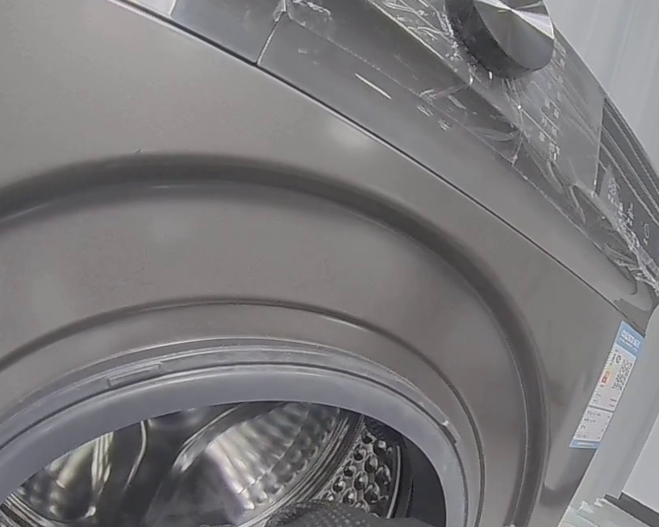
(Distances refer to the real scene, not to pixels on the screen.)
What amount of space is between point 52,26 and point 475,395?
255 mm

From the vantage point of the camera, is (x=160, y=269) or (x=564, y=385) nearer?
(x=160, y=269)

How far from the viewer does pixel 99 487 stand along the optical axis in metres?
0.420

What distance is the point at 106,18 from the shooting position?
11.5cm

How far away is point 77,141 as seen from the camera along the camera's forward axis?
119 mm

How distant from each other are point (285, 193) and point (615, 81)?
1.425m

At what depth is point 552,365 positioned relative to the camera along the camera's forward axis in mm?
240

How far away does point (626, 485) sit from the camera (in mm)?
1815

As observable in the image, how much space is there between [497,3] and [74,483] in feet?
1.889

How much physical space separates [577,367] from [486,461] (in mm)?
93

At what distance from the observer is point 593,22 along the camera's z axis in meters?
1.015

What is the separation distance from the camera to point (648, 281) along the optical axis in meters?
0.271

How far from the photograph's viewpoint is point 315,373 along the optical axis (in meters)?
0.172

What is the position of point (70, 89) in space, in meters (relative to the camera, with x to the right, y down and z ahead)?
(-0.079, -0.054, 0.115)

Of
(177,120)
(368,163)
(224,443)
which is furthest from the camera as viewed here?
(224,443)

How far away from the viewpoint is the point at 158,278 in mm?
148

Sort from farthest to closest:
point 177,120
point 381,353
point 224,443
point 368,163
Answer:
1. point 224,443
2. point 381,353
3. point 368,163
4. point 177,120

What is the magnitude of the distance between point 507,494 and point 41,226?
322 mm

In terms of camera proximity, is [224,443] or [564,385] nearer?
[564,385]

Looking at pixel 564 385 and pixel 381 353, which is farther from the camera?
pixel 564 385

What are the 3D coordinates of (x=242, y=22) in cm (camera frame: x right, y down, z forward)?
(-3.0, -8.0, 13.1)

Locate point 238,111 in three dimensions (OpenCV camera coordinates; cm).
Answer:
(-3.1, -5.0, 13.7)

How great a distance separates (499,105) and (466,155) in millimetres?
27
